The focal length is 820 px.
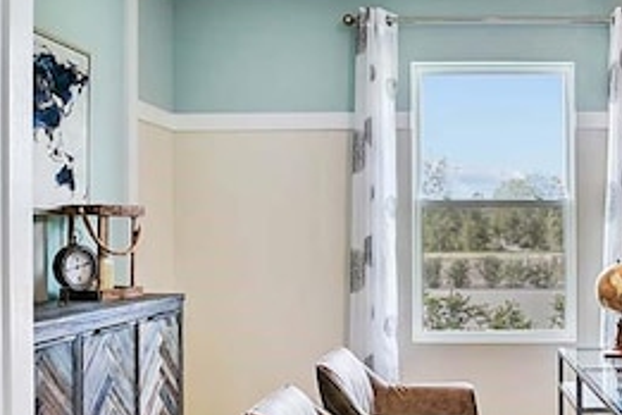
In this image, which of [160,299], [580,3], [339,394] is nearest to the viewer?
[339,394]

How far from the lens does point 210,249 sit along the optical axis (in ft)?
15.4

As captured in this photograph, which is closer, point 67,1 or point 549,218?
point 67,1

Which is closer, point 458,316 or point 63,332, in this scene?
point 63,332

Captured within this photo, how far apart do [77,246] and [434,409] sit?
4.95 ft

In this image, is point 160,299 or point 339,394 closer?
point 339,394

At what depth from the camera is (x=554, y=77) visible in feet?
14.3

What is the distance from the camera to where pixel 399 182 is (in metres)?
4.51

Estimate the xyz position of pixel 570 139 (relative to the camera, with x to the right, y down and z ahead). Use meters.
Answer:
(1.41, -0.37, 4.33)

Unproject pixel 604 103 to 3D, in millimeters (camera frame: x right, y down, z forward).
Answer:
(1595, -572, 4297)

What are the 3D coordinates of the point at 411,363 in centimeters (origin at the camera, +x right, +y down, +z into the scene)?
(55, 85, 445)

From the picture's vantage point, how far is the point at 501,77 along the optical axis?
4.43 m

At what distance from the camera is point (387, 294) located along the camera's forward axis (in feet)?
14.1

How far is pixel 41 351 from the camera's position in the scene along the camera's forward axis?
2.68 metres

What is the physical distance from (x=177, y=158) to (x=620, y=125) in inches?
95.1

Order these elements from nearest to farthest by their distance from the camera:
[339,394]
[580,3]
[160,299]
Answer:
[339,394] → [160,299] → [580,3]

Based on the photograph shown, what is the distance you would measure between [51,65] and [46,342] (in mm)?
1246

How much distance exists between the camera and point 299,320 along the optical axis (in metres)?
4.59

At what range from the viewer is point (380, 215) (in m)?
4.34

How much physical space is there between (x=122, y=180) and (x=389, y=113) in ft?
4.46

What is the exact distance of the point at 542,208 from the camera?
14.3ft

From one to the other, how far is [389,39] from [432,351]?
170 centimetres

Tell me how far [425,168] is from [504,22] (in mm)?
897
